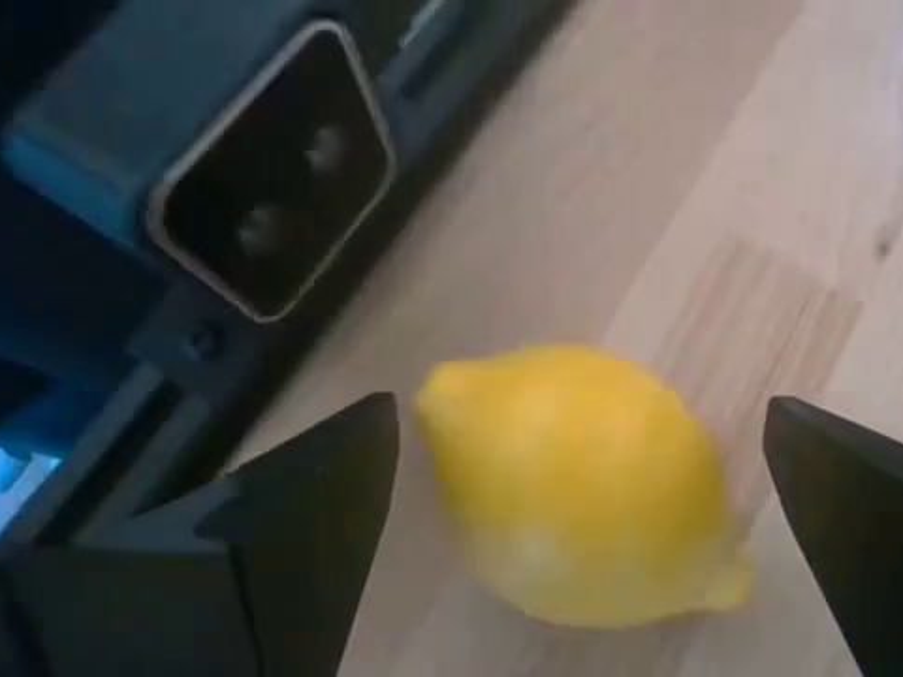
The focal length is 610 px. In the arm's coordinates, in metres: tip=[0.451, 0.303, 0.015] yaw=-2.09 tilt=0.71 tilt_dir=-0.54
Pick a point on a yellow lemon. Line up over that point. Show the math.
Yellow lemon: pixel (582, 478)
Going straight down, the gripper lands at: (585, 442)
Offset right in the image ≈ -0.003 m
Offset up in the image ≈ -0.009 m
Image right, in the arm's axes = (cos(yaw), sin(yaw)) = (cos(-2.09), sin(-2.09)) = (-0.496, -0.868)
Image up, in the arm's axes = (-sin(yaw), cos(yaw)) = (0.868, -0.496)
Move = offset right · image right + offset up · image up = -0.003 · (-0.496, -0.868) + (-0.009) · (0.868, -0.496) = (-0.006, 0.007) m
Goal = tip + move = (0.451, 0.303) + (-0.006, 0.007) = (0.445, 0.310) m
Distance to move = √((-0.006)² + 0.007²) = 0.009 m
Lined up before the move (within 0.02 m)? 0.009 < 0.02, so yes
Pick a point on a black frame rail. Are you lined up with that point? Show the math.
Black frame rail: pixel (427, 136)
Going straight down, the gripper lands at: (585, 442)
Offset right in the image ≈ -0.033 m
Offset up in the image ≈ 0.070 m
Image right, in the arm's axes = (cos(yaw), sin(yaw)) = (cos(-2.09), sin(-2.09)) = (-0.496, -0.868)
Image up, in the arm's axes = (-sin(yaw), cos(yaw)) = (0.868, -0.496)
Move = offset right · image right + offset up · image up = -0.033 · (-0.496, -0.868) + 0.070 · (0.868, -0.496) = (0.077, -0.006) m
Goal = tip + move = (0.451, 0.303) + (0.077, -0.006) = (0.528, 0.297) m
Distance to move = √(0.077² + (-0.006)²) = 0.077 m
Lined up (within 0.02 m)? 0.077 ≥ 0.02, so no
